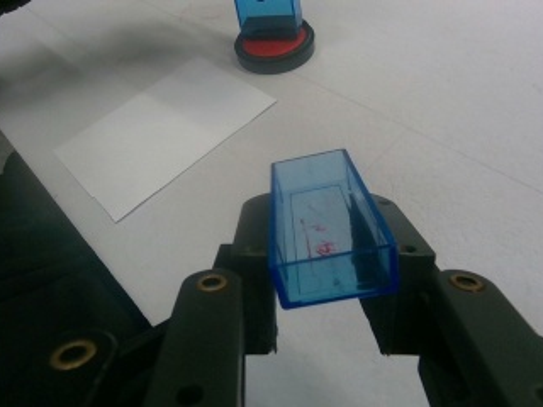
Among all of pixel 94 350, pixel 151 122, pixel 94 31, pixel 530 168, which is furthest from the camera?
pixel 94 31

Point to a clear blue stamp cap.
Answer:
(330, 229)

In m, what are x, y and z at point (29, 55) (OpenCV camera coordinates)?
(-0.249, -0.153, 0.385)

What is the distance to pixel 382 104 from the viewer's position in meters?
0.265

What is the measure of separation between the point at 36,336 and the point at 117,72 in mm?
238

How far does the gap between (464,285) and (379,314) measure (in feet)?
0.069

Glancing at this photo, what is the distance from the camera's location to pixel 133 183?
258 mm

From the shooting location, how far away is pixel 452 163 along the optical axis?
8.86 inches

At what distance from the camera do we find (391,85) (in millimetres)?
275

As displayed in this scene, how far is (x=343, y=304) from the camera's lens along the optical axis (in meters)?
0.187

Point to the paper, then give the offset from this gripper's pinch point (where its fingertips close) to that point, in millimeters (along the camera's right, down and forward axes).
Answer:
[165,131], offset (-93, -62, 172)

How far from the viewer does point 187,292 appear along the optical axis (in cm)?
6.9

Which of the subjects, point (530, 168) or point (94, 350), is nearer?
point (94, 350)

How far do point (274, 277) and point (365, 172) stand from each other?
17.1cm

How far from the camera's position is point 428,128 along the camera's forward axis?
24.5 centimetres

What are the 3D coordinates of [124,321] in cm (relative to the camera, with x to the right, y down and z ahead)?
(-8.3, 6.7, 21.1)

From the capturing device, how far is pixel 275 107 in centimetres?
28.0

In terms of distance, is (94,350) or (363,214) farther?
(363,214)

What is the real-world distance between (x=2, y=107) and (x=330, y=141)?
0.981ft
